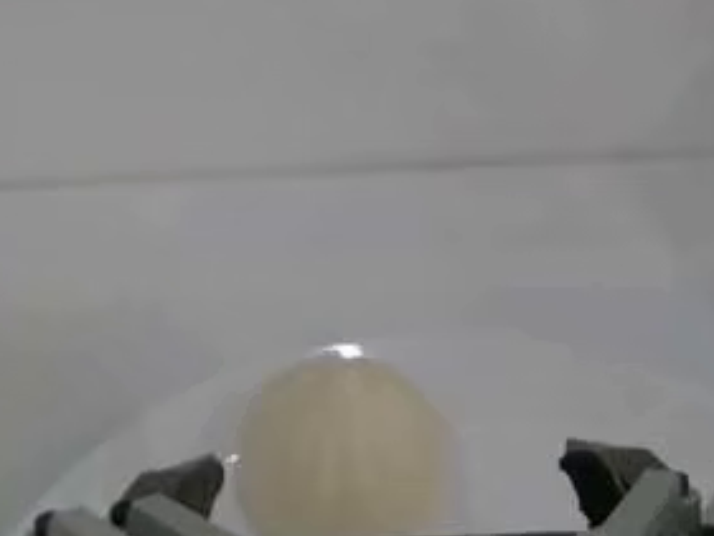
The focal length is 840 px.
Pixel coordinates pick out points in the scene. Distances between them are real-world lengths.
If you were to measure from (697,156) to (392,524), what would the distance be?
0.437m

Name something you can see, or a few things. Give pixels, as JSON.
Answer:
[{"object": "baozi", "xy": [344, 425]}]

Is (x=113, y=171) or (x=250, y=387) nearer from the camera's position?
(x=250, y=387)

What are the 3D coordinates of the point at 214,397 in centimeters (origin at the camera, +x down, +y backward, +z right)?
(5.8, -37.4, -6.4)

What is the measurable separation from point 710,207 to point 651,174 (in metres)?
0.058

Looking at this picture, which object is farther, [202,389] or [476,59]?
[476,59]

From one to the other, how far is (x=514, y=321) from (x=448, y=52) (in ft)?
0.726

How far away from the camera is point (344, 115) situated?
59.7cm

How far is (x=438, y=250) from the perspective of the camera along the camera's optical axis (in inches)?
20.14

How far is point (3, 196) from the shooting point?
1.897ft

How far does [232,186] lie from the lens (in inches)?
23.27

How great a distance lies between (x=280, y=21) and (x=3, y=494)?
0.350 m

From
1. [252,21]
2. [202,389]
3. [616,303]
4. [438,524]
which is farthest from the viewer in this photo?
[252,21]

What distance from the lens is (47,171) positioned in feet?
1.990

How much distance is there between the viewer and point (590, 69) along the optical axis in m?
0.588

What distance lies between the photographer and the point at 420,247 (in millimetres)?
515

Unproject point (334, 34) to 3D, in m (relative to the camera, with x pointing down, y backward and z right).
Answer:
(-0.157, -0.565, -0.016)

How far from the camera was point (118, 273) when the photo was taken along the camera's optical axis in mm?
490
